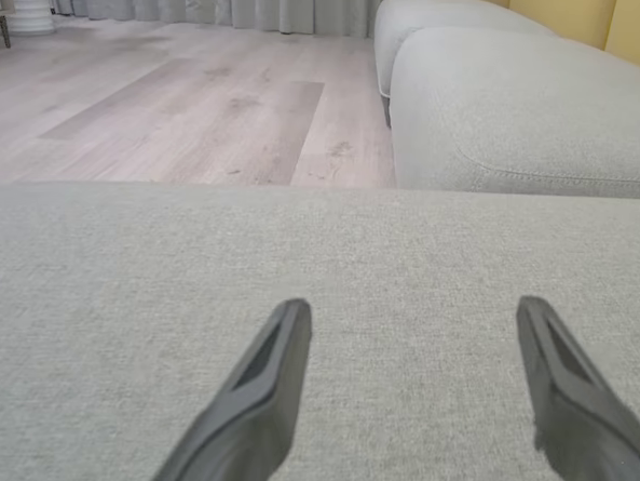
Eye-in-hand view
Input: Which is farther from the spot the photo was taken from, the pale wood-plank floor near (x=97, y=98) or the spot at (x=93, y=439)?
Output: The pale wood-plank floor near (x=97, y=98)
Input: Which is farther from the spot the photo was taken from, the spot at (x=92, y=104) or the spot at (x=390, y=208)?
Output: The spot at (x=92, y=104)
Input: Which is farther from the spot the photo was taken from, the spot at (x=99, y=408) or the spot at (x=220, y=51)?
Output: The spot at (x=220, y=51)
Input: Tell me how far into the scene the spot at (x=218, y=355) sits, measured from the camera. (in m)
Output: 0.231 m
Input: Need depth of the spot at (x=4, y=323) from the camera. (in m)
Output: 0.259 m
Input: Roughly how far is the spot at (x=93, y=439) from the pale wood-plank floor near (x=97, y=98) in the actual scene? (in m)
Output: 1.946 m
